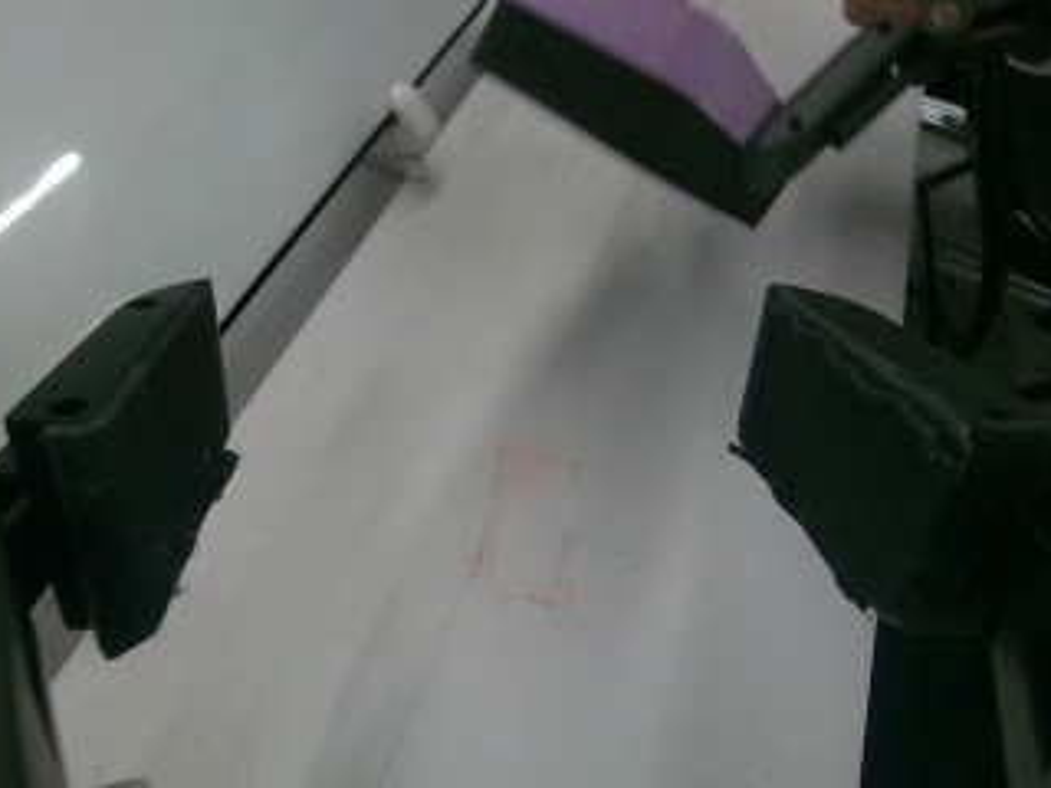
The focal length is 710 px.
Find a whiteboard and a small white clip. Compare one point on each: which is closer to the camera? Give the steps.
Whiteboard: pixel (24, 159), depth ≈ 15.6 cm
Small white clip: pixel (402, 149), depth ≈ 25.8 cm
Depths: 15.6 < 25.8
Answer: whiteboard
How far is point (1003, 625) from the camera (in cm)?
7.3
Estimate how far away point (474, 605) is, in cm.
18.8
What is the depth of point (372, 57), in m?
0.241
